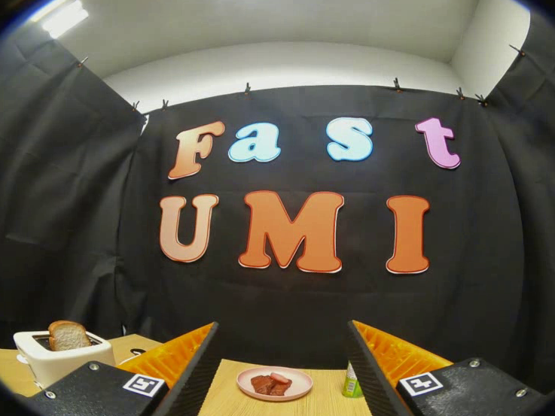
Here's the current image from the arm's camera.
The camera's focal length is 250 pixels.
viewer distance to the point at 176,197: 1.10 m
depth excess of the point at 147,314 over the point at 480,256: 0.31 m
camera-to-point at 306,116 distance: 1.13 m
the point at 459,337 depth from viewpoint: 0.59 m
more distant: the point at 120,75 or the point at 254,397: The point at 120,75
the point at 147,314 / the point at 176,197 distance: 0.69 m
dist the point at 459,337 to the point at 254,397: 0.75 m
